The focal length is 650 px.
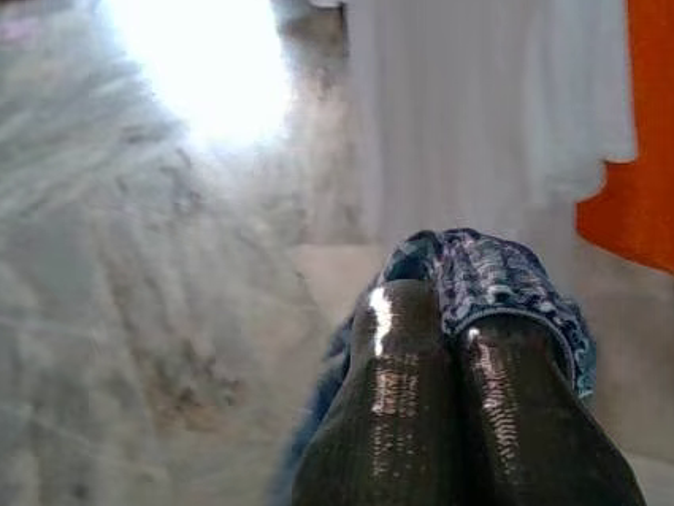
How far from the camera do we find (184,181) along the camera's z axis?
4.538 ft

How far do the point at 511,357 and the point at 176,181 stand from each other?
1377 millimetres

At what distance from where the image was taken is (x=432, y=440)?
2.40 inches

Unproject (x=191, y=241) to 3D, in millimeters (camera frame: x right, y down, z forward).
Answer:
(-273, -20, 1249)

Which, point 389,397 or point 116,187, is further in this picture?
point 116,187

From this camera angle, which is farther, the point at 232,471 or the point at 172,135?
the point at 172,135

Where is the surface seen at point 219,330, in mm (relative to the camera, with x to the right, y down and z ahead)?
(-191, 130, 1080)

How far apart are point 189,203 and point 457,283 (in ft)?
4.205

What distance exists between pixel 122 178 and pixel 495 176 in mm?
944

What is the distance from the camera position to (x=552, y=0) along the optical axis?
0.593 meters

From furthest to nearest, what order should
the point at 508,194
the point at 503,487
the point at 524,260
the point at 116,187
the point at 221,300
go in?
the point at 116,187 > the point at 221,300 > the point at 508,194 > the point at 524,260 > the point at 503,487

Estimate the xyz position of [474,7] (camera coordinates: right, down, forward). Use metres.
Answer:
(0.142, -0.251, 0.653)

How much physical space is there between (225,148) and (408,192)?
671 mm

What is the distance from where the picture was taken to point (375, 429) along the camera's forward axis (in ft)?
0.199

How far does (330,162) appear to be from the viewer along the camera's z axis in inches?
52.09

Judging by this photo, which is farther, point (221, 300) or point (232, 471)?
point (221, 300)

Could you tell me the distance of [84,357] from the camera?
1.103 meters

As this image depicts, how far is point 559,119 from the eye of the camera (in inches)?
25.96

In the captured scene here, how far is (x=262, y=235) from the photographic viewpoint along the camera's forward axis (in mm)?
1217

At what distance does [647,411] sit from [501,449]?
35.05 inches

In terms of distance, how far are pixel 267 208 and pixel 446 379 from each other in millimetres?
1211

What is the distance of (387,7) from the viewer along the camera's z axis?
73.0 centimetres

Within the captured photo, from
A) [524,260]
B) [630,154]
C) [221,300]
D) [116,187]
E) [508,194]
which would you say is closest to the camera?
[524,260]
